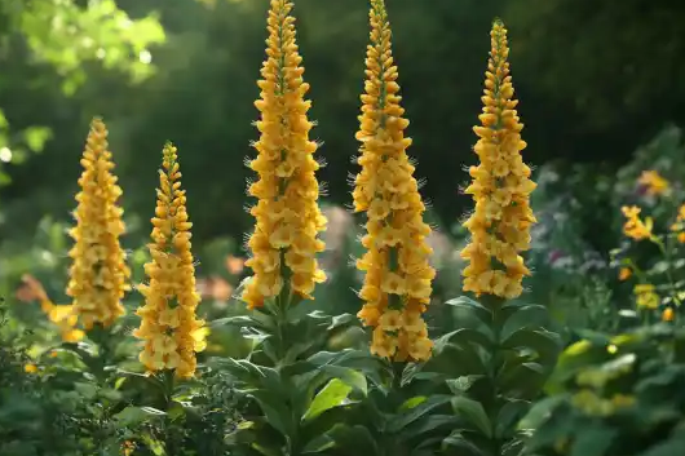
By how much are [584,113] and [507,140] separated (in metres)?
9.52

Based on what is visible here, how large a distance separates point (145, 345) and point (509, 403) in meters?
1.50

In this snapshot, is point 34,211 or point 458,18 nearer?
point 458,18

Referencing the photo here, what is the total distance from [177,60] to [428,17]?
4397mm

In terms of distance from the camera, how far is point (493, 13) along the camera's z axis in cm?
1324

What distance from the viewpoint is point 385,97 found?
179 inches

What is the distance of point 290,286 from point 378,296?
37 cm

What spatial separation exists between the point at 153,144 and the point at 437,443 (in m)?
12.0

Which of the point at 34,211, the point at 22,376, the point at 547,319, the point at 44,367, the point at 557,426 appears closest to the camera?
the point at 557,426

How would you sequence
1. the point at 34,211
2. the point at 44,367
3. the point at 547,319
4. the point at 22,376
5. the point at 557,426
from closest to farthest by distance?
1. the point at 557,426
2. the point at 22,376
3. the point at 44,367
4. the point at 547,319
5. the point at 34,211

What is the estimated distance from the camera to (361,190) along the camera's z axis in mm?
4555

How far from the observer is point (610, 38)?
1194 centimetres

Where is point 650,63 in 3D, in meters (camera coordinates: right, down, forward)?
(3.19, -1.70, 11.85)

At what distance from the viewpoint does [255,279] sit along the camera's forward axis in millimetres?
4647

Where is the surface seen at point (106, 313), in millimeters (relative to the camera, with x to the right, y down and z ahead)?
(-1111, 402, 5370)

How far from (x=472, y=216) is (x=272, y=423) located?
1.15m

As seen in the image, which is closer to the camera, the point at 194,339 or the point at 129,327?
the point at 194,339

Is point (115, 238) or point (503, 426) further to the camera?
point (115, 238)

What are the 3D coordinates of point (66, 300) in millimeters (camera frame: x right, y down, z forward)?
(-2124, 557, 8769)

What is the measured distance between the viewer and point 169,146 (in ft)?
14.9

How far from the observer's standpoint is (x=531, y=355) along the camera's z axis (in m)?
4.66

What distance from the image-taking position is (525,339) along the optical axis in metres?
4.55

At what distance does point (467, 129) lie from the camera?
1368cm
